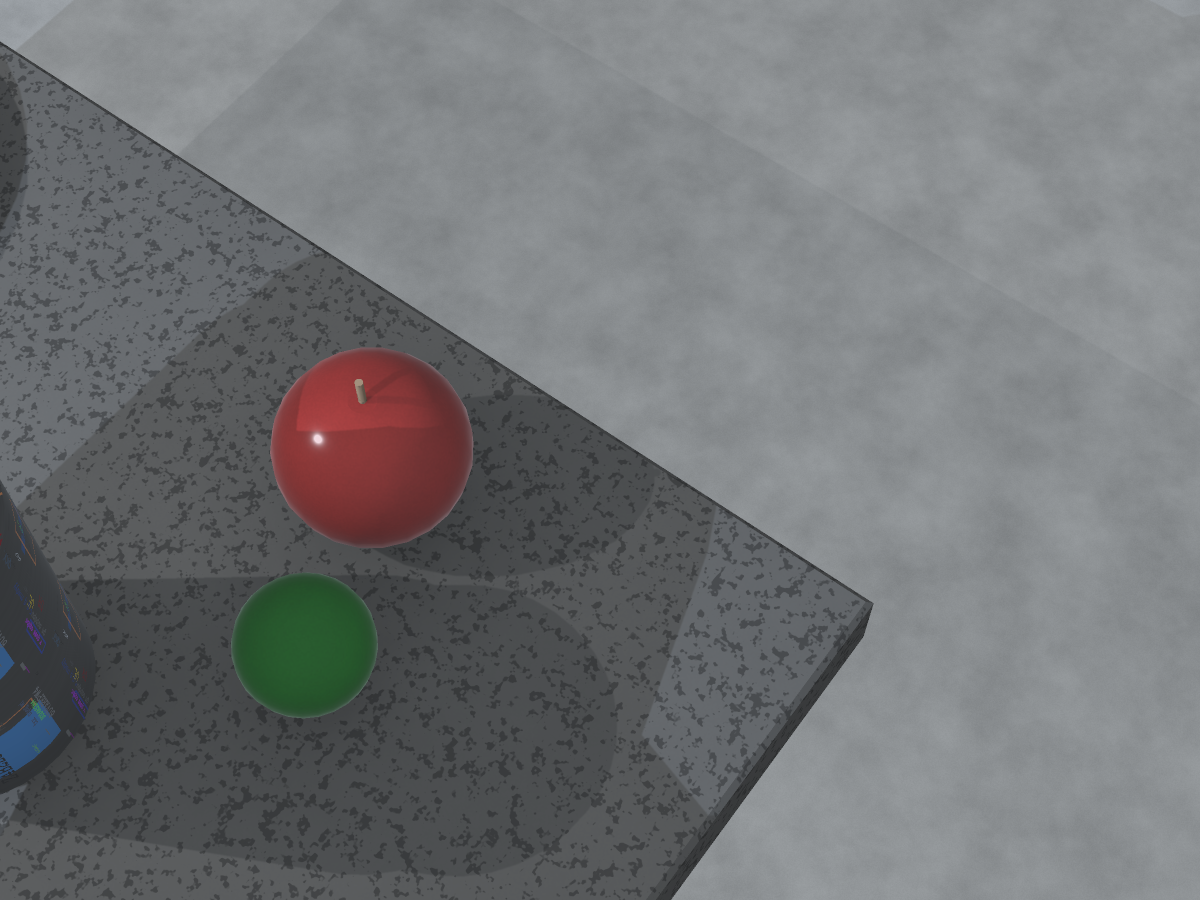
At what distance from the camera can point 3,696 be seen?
51.3 cm

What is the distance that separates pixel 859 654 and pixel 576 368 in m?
0.316

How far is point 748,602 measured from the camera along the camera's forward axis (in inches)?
23.24

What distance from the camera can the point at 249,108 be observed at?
1604mm

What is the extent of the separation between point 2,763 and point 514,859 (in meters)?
0.148

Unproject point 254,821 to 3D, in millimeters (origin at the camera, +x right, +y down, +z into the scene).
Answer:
(-101, 109, 556)

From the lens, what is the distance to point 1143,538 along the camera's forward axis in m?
1.407

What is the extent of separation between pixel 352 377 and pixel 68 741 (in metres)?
0.136

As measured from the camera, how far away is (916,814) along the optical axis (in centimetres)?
130.4

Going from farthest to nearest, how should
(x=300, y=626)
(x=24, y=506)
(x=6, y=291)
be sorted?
(x=6, y=291) → (x=24, y=506) → (x=300, y=626)

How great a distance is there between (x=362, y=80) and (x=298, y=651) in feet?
3.771

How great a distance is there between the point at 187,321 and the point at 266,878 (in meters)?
0.196

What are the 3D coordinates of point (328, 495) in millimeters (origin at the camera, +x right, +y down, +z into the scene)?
(-80, 13, 559)

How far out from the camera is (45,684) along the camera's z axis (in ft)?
1.741

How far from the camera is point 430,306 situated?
1.507 m

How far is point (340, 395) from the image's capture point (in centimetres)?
56.1

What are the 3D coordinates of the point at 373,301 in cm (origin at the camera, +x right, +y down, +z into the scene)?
(-7.7, -5.1, 64.5)

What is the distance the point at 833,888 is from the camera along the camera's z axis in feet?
4.195

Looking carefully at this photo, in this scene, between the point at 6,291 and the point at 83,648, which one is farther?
the point at 6,291

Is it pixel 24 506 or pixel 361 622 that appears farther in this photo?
pixel 24 506

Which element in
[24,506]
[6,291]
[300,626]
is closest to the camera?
[300,626]

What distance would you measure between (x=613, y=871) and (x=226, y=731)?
4.87 inches
